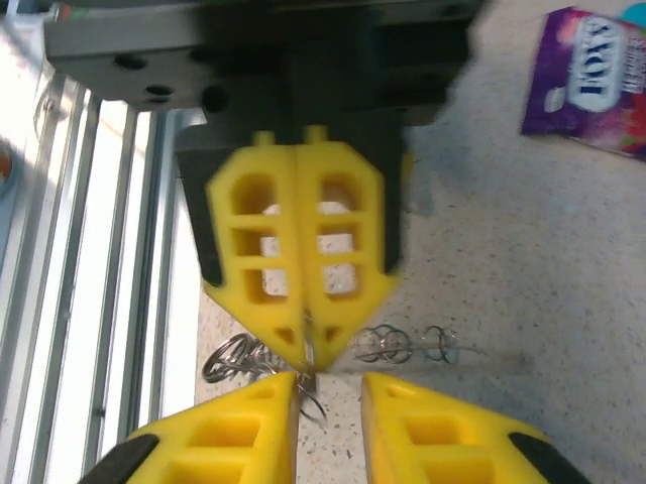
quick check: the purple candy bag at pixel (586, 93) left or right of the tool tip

For the purple candy bag at pixel (586, 93), it's right.

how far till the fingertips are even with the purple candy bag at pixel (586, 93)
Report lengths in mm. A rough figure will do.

Approx. 265 mm.

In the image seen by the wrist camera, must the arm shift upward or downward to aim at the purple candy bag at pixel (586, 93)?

Up, as the camera sees it.

